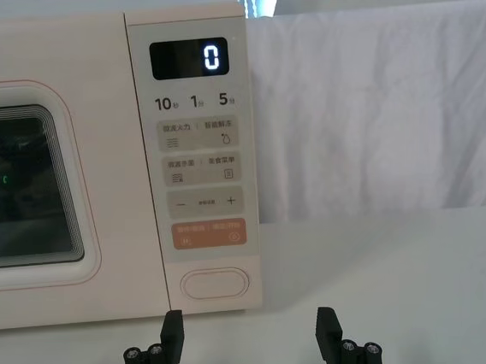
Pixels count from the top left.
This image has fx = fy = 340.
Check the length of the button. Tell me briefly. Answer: 0.057 m.
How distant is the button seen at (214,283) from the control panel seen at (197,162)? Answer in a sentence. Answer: I get 0.103 m.
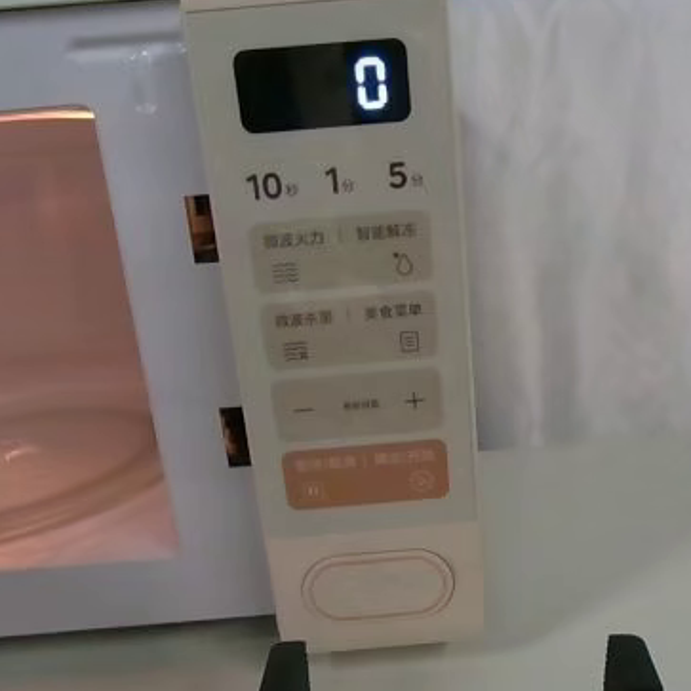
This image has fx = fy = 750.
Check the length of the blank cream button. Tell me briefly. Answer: 0.057 m.
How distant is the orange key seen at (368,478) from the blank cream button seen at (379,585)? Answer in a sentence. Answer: I get 0.044 m.
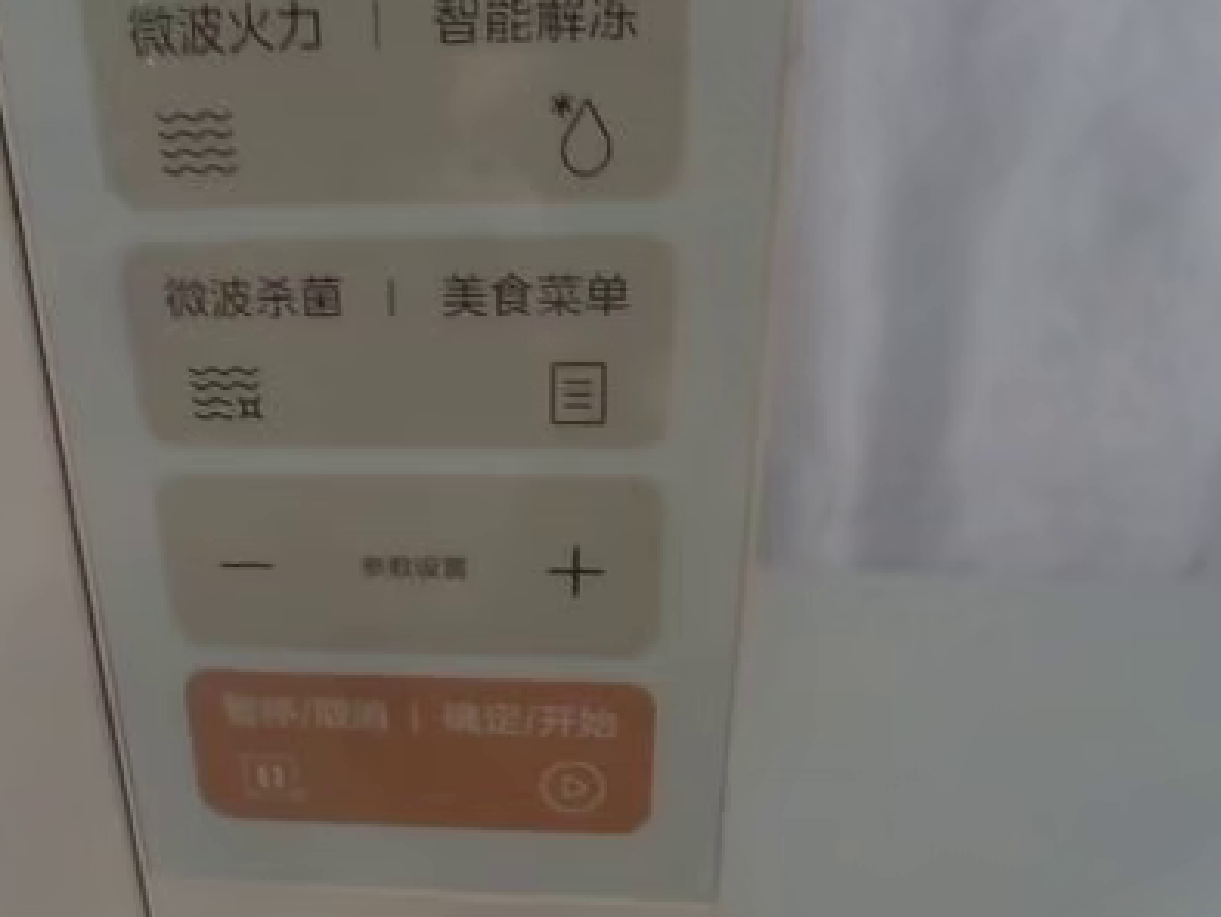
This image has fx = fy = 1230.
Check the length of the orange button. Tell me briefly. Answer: 0.058 m.
